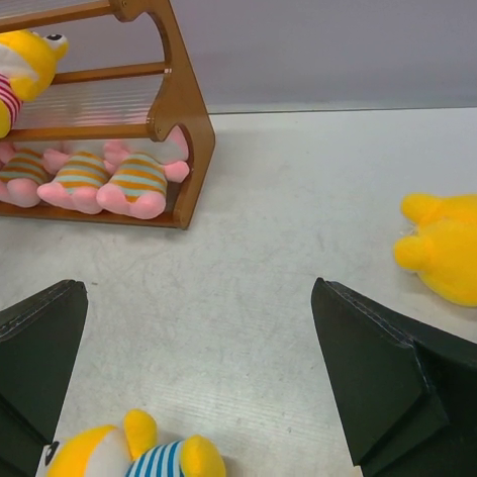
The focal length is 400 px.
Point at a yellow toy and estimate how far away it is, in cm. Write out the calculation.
Location: (465, 250)
Edges: (459, 196), (459, 303)
Size in pixels = 303 − 196 = 107 px
Real size ≈ 11.0 cm
Depth = focal length × real size ÷ size in pixels = 400 × 11.0 ÷ 107 = 41.1 cm
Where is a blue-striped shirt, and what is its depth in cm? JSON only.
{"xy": [159, 462], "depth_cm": 35.5}
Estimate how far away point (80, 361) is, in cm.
51.6
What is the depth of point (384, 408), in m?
0.094
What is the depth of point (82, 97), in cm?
58.8
